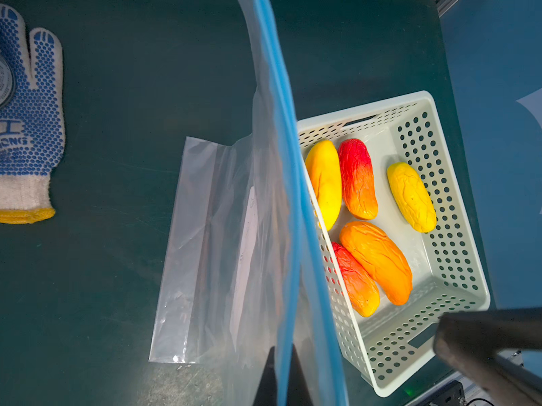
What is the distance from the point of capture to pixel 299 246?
0.248ft

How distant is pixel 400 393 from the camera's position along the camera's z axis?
355mm

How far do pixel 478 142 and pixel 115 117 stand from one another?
63.8cm

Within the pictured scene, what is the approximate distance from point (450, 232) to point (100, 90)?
1.680ft

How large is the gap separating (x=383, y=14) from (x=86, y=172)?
0.528m

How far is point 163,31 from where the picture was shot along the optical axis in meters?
0.309

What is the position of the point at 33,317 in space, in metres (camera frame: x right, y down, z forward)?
(-0.246, 0.111, 0.239)

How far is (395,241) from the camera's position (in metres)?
0.380

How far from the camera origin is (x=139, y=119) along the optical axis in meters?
0.289

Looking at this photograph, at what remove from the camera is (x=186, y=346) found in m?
0.275

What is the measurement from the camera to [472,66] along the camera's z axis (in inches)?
17.91

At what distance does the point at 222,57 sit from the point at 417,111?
0.294 m

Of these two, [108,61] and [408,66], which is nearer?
[108,61]

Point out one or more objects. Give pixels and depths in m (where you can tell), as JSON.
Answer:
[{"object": "pale green basket", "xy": [365, 109], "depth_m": 0.296}, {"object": "bag", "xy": [213, 245], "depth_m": 0.294}, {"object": "blue-dotted work glove", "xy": [13, 134], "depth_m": 0.245}, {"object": "light blue zipper", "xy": [285, 141]}]

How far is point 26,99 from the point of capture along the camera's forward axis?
0.847ft

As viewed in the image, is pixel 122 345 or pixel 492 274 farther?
pixel 492 274

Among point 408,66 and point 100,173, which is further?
point 408,66

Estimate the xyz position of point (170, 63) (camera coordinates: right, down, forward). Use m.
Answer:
(-0.126, -0.163, 0.308)
